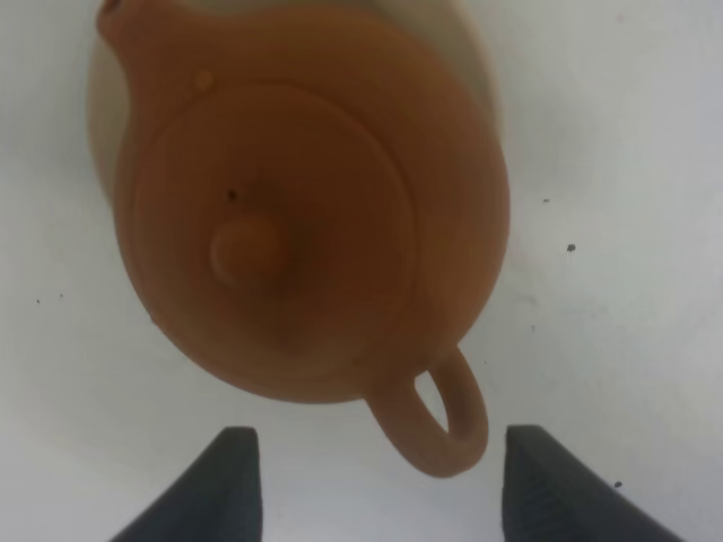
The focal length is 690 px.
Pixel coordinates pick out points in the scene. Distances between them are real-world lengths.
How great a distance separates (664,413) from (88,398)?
0.175 meters

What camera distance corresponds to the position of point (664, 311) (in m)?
0.186

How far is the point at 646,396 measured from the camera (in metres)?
0.198

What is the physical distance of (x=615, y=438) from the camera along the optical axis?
206 millimetres

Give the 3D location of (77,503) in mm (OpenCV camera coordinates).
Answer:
(-99, 82, 243)

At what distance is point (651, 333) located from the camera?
19.0 cm

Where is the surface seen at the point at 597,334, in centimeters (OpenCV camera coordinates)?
(6.6, 1.8, 19.2)

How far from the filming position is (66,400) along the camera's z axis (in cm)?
22.2

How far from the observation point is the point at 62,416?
0.226 m

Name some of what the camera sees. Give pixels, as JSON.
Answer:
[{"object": "teapot", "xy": [311, 226]}, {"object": "cream-beige disc", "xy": [479, 67]}]

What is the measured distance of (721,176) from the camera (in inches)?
6.67

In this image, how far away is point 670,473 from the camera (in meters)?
0.208
